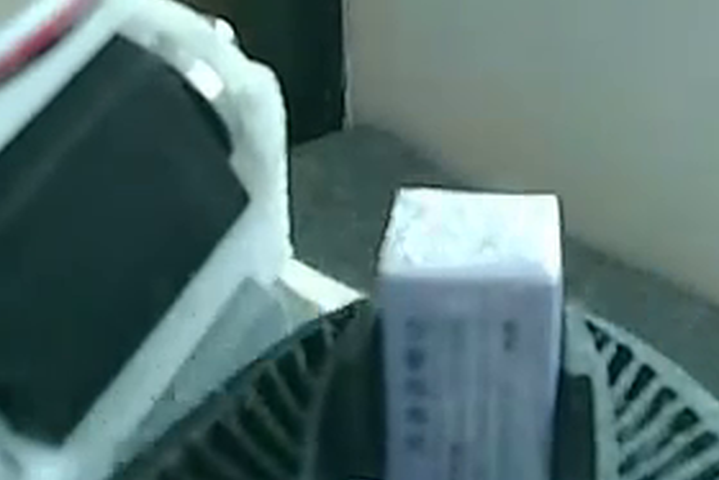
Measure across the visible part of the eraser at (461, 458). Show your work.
True size ≈ 1.7 cm
Edge pixels: (386, 458), (550, 458)
Apparent size = 550 - 386 = 164 px
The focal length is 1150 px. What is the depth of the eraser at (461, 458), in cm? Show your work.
Distance = focal length · true size / apparent size = 1150 · 1.7 / 164 = 11.9 cm
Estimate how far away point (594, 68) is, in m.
0.624
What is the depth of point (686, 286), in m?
0.598
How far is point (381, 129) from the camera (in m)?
0.798
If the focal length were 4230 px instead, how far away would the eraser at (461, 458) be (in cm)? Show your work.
Distance = focal length · true size / apparent size = 4230 · 1.7 / 164 = 43.8 cm
